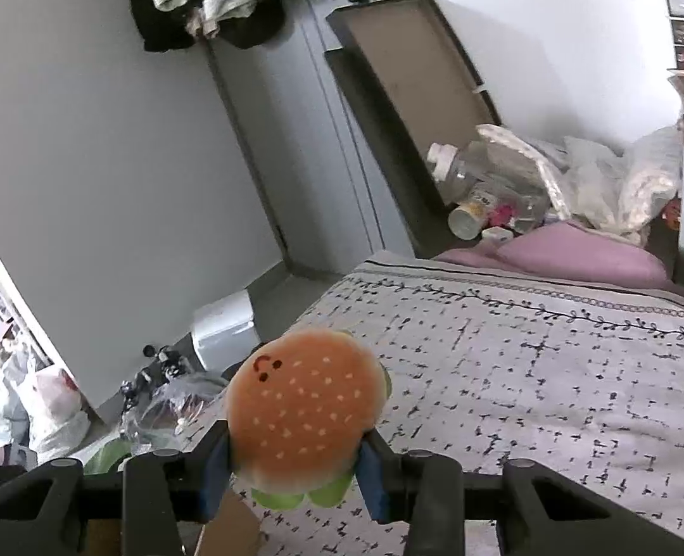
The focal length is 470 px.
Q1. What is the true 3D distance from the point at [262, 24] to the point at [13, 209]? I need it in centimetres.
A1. 85.6

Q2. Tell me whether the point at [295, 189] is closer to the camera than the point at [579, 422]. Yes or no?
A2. no

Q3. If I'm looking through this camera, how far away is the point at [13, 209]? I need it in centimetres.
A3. 106.9

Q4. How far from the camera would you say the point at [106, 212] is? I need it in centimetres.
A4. 128.9

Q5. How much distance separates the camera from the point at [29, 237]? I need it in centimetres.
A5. 111.7

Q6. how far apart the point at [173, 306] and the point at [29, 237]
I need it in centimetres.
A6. 54.0

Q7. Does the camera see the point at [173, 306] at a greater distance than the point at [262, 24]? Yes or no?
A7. yes

